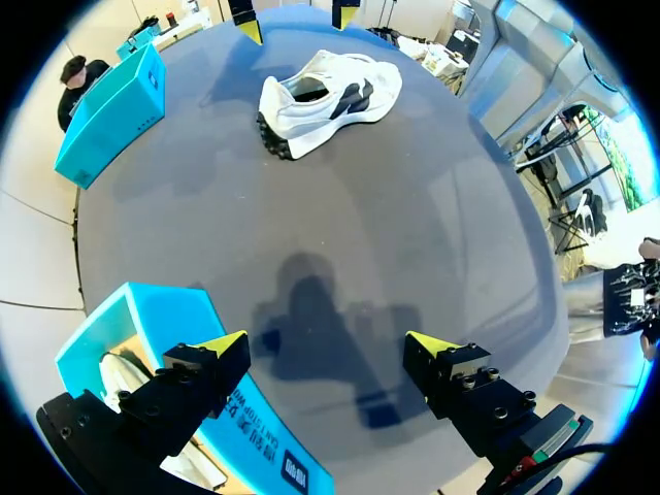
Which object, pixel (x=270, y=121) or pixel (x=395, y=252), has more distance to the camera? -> pixel (x=395, y=252)
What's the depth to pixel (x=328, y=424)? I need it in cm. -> 23.2
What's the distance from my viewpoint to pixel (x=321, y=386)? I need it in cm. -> 24.3
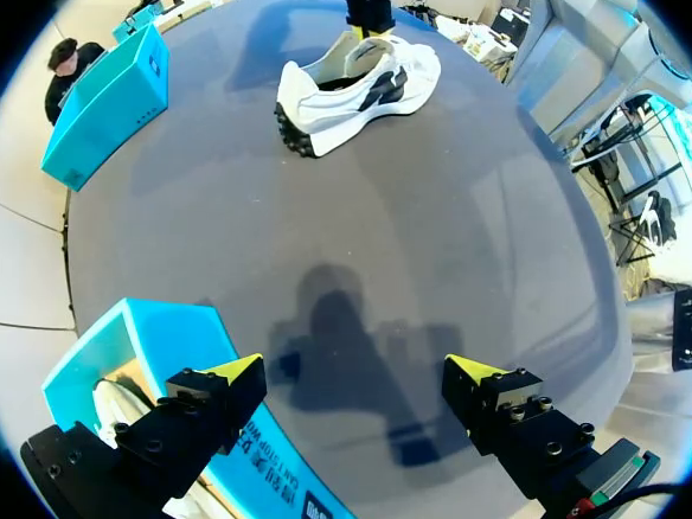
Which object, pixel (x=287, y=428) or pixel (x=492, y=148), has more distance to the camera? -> pixel (x=492, y=148)
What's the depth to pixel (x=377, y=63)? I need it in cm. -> 24.6
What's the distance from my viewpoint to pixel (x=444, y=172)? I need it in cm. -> 30.3
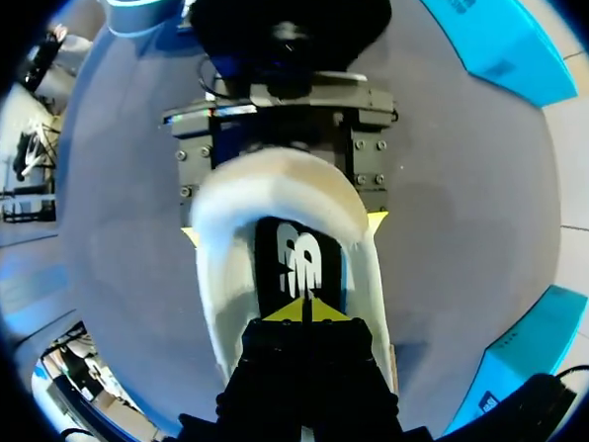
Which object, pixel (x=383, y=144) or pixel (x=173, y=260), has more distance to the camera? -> pixel (x=173, y=260)
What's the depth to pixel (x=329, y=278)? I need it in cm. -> 12.1
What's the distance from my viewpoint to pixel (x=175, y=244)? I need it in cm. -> 16.3
